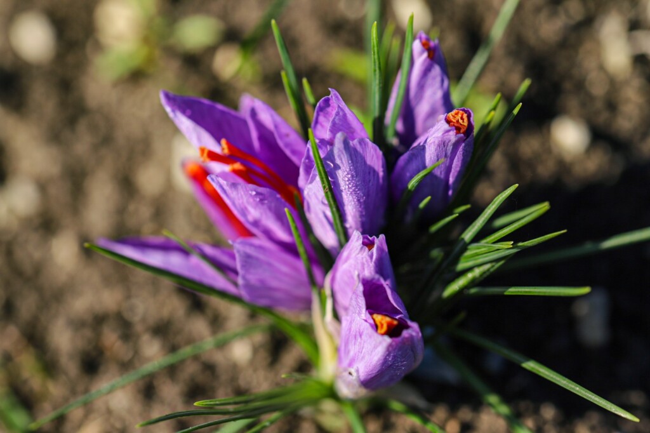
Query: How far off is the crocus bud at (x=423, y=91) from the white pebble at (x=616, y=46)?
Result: About 15.9cm
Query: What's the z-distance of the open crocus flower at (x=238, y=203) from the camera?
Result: About 23.6cm
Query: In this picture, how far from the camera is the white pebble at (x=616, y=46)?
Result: About 37.0cm
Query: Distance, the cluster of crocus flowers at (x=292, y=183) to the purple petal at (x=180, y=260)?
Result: About 3.9cm
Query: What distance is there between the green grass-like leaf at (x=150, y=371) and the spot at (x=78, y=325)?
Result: About 8.9cm
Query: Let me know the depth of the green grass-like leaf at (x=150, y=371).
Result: About 26.7cm
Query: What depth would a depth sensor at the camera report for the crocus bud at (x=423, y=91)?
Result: About 24.2cm
